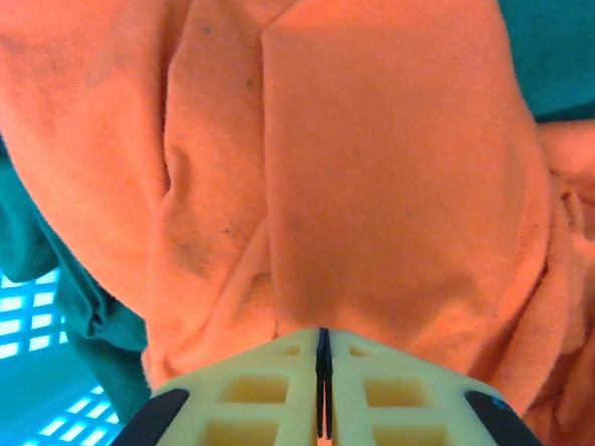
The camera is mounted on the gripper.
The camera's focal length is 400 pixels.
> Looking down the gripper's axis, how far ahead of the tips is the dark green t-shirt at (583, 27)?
2.9 inches.
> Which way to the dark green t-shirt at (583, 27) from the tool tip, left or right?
Right.
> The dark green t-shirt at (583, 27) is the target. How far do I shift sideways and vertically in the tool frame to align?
Right by 3.3 inches / up by 2.6 inches.
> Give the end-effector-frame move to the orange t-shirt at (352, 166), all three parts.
Right by 0.3 inches / up by 1.2 inches / forward by 1.5 inches.
